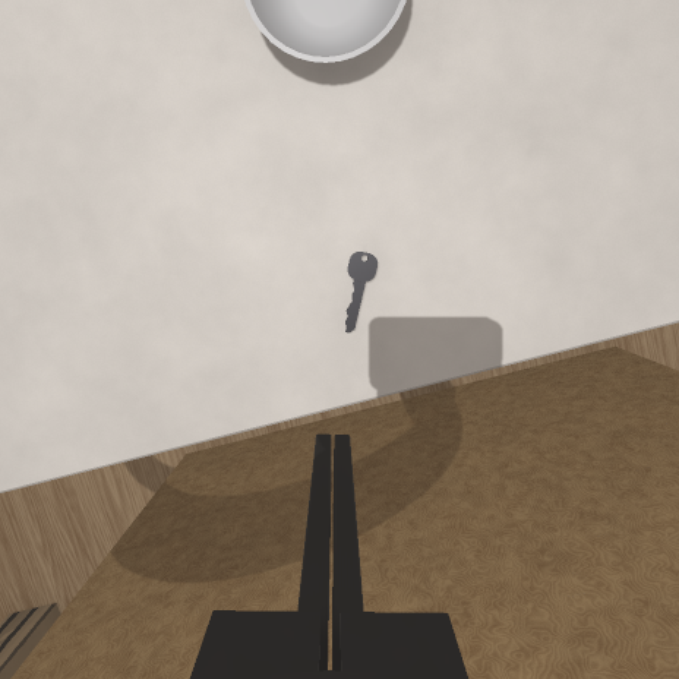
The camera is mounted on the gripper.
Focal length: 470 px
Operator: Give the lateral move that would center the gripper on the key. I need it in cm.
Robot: right by 1.6 cm
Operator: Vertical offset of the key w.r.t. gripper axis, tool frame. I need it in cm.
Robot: up by 4.3 cm
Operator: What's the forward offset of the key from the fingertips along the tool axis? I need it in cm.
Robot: about 16.6 cm
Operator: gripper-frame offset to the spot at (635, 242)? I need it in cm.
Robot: right by 18.6 cm, up by 6.8 cm, forward by 16.3 cm
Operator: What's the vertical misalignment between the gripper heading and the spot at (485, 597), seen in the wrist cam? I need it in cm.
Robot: down by 27.5 cm
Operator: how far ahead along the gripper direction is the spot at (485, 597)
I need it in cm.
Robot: about 29.8 cm
